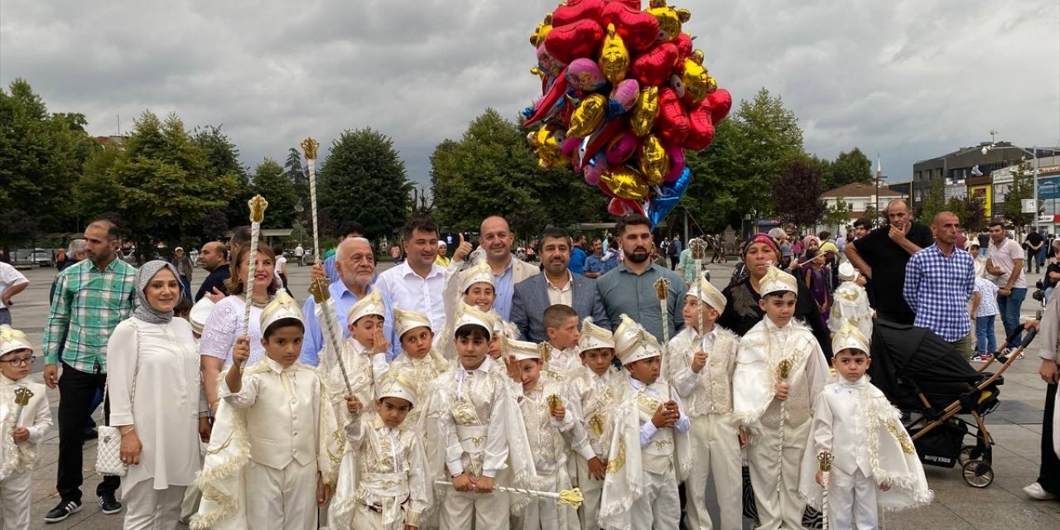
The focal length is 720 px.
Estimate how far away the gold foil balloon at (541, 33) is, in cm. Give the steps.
Edge pixels: (552, 13), (531, 45)
Physical span ~ 42.0 cm
Span in the image = sqrt((552 - 531)**2 + (45 - 13)**2) = 38 px
Depth = focal length * physical span / span in the image = 720 * 42.0 / 38 = 795.8 cm
